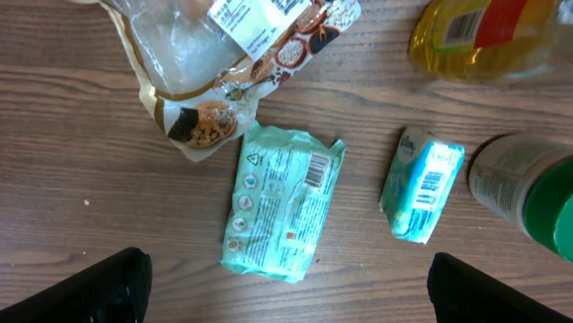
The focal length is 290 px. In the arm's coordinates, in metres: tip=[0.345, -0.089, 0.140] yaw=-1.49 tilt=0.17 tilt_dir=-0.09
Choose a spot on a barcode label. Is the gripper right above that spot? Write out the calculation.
Barcode label: at (319, 165)
Where the gripper would land: (281, 159)
Offset right in the image: about 0.028 m
Offset up in the image: about -0.004 m
Image right, in the arm's axes = (cos(yaw), sin(yaw)) = (cos(-1.49), sin(-1.49)) = (0.081, -0.997)
Image up, in the arm's axes = (-sin(yaw), cos(yaw)) = (0.997, 0.081)
Move = offset right * image right + offset up * image up = 0.028 * (0.081, -0.997) + (-0.004) * (0.997, 0.081) = (-0.002, -0.028) m
Goal = tip + move = (0.345, -0.089) + (-0.002, -0.028) = (0.343, -0.117) m
Length of the move = sqrt((-0.002)^2 + (-0.028)^2) = 0.028 m
Lined up (within 0.02 m)? 0.028 >= 0.02, so no
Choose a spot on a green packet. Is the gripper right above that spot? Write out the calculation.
Green packet: at (289, 167)
Where the gripper would land: (281, 159)
Offset right in the image: about 0.006 m
Offset up in the image: about -0.005 m
Image right, in the arm's axes = (cos(yaw), sin(yaw)) = (cos(-1.49), sin(-1.49)) = (0.081, -0.997)
Image up, in the arm's axes = (-sin(yaw), cos(yaw)) = (0.997, 0.081)
Move = offset right * image right + offset up * image up = 0.006 * (0.081, -0.997) + (-0.005) * (0.997, 0.081) = (-0.004, -0.006) m
Goal = tip + move = (0.345, -0.089) + (-0.004, -0.006) = (0.341, -0.095) m
Length of the move = sqrt((-0.004)^2 + (-0.006)^2) = 0.007 m
Lined up (within 0.02 m)? 0.007 < 0.02, so yes
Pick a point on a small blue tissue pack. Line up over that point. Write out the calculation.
Small blue tissue pack: at (428, 157)
Where the gripper would land: (281, 159)
Offset right in the image: about 0.094 m
Offset up in the image: about 0.010 m
Image right, in the arm's axes = (cos(yaw), sin(yaw)) = (cos(-1.49), sin(-1.49)) = (0.081, -0.997)
Image up, in the arm's axes = (-sin(yaw), cos(yaw)) = (0.997, 0.081)
Move = offset right * image right + offset up * image up = 0.094 * (0.081, -0.997) + 0.010 * (0.997, 0.081) = (0.018, -0.093) m
Goal = tip + move = (0.345, -0.089) + (0.018, -0.093) = (0.363, -0.182) m
Length of the move = sqrt(0.018^2 + (-0.093)^2) = 0.095 m
Lined up to begin with (within 0.02 m)? 0.095 >= 0.02, so no
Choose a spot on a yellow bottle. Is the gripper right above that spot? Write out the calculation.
Yellow bottle: at (486, 40)
Where the gripper would land: (281, 159)
Offset right in the image: about 0.095 m
Offset up in the image: about 0.077 m
Image right, in the arm's axes = (cos(yaw), sin(yaw)) = (cos(-1.49), sin(-1.49)) = (0.081, -0.997)
Image up, in the arm's axes = (-sin(yaw), cos(yaw)) = (0.997, 0.081)
Move = offset right * image right + offset up * image up = 0.095 * (0.081, -0.997) + 0.077 * (0.997, 0.081) = (0.084, -0.088) m
Goal = tip + move = (0.345, -0.089) + (0.084, -0.088) = (0.429, -0.177) m
Length of the move = sqrt(0.084^2 + (-0.088)^2) = 0.122 m
Lined up (within 0.02 m)? 0.122 >= 0.02, so no
